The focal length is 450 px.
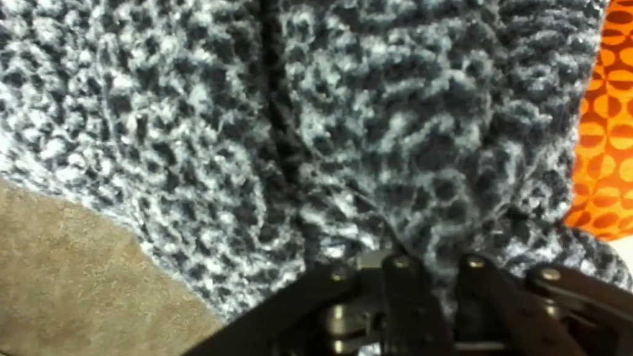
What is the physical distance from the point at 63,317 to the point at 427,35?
2378 millimetres

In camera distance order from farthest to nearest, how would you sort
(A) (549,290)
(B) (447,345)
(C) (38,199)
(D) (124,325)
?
(D) (124,325)
(C) (38,199)
(A) (549,290)
(B) (447,345)

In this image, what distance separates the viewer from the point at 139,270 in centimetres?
180.8

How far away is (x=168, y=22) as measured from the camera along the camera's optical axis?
0.159 meters

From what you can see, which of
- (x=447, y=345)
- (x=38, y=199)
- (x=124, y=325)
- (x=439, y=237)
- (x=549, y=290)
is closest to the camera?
(x=447, y=345)

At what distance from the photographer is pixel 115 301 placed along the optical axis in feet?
6.379

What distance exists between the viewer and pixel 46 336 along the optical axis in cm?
219.8

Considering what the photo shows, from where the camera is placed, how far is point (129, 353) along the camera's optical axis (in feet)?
7.100

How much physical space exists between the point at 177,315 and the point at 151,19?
76.81 inches

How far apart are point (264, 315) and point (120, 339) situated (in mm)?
2317

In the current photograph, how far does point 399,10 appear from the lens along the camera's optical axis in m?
0.149

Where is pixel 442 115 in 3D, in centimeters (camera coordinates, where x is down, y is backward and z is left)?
(-2.0, -14.3, -4.0)

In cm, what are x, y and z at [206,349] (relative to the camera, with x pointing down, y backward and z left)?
(3.5, -9.3, 2.3)

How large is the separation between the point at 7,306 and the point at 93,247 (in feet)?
2.399

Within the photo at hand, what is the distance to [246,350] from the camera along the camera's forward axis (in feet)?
0.303

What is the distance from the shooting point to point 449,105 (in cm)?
14.4

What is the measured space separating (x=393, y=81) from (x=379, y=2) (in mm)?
27

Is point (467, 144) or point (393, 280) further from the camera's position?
point (467, 144)

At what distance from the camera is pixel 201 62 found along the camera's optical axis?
0.508 feet

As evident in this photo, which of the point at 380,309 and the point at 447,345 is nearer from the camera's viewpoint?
the point at 447,345

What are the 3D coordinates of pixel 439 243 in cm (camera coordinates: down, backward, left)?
(2.0, -13.6, -3.7)

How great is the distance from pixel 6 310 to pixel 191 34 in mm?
2518

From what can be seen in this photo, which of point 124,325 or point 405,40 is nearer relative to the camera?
point 405,40
